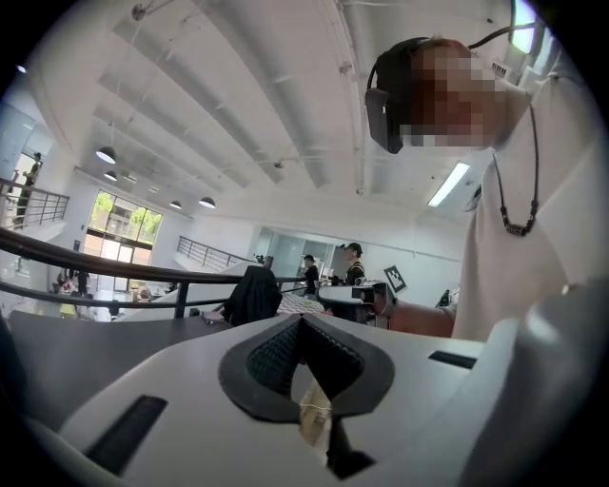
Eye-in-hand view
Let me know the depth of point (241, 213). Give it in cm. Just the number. 459.3
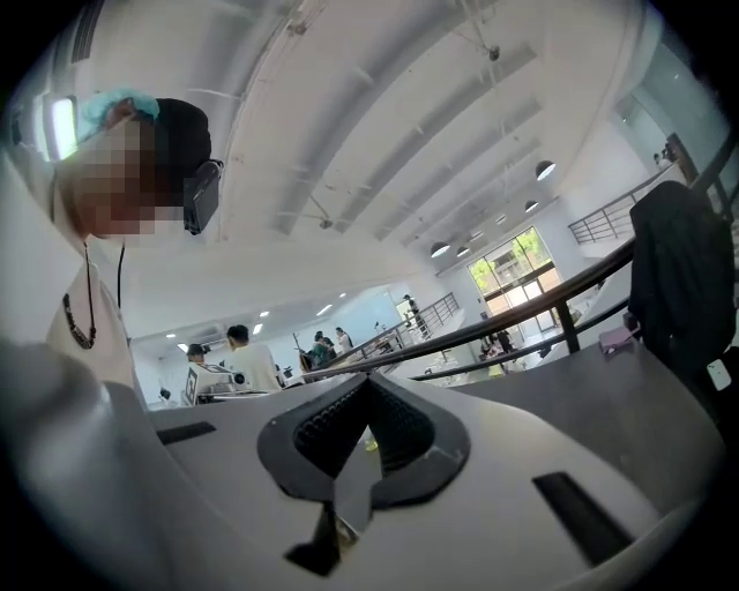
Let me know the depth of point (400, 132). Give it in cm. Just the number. 213.9
